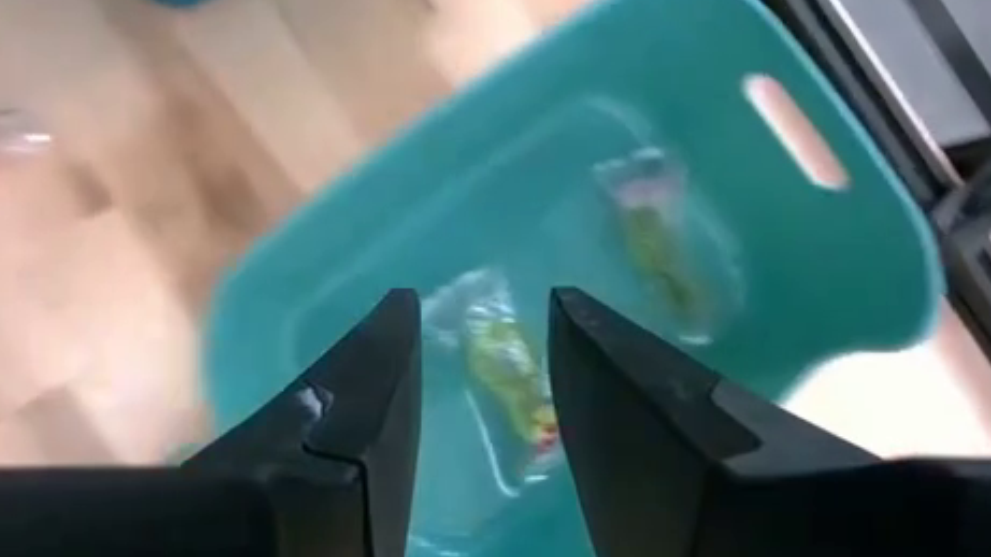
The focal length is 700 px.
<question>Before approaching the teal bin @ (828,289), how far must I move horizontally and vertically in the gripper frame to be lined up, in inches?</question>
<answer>5.1 right, 2.3 down</answer>
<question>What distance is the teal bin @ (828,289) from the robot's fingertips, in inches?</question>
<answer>7.4</answer>
